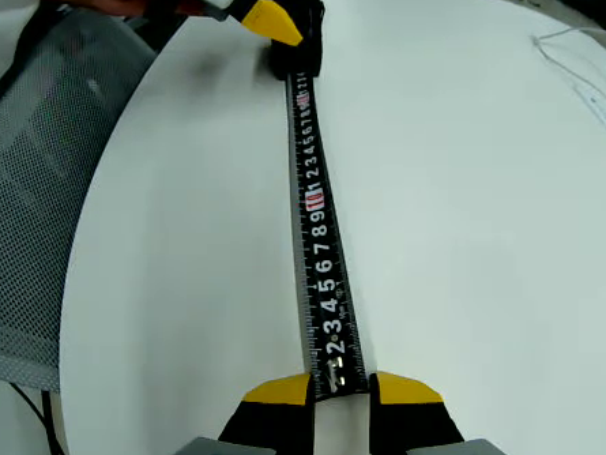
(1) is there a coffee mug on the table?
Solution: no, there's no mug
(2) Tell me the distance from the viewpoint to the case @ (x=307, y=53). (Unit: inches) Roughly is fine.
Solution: approx. 9 inches
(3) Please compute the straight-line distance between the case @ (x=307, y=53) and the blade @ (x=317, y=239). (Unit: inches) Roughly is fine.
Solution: approx. 7 inches
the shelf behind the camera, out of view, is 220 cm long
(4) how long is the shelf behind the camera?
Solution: 220 cm
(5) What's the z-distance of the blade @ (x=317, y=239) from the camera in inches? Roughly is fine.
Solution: approx. 6 inches
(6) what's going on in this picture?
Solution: a black tape measure with white numbers is stretched out over a white table, with yellow-tipped gripper fingers at its near end and another yellow-tipped thing by the far end.
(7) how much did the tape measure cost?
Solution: can't tell its price from a photo.
